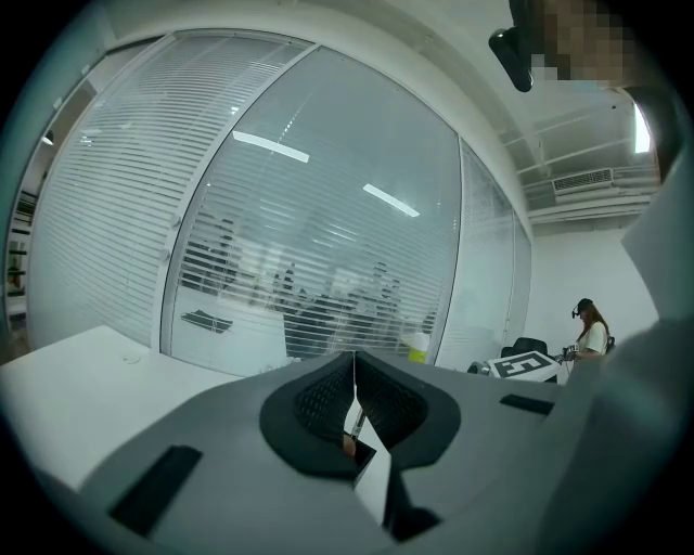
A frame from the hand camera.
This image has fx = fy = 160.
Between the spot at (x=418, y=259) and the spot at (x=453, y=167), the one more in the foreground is the spot at (x=418, y=259).
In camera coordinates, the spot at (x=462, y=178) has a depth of 80 centimetres.
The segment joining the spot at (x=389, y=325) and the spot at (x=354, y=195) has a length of 49 centimetres.
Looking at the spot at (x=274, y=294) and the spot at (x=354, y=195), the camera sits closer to the spot at (x=274, y=294).
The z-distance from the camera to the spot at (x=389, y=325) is 59 centimetres.
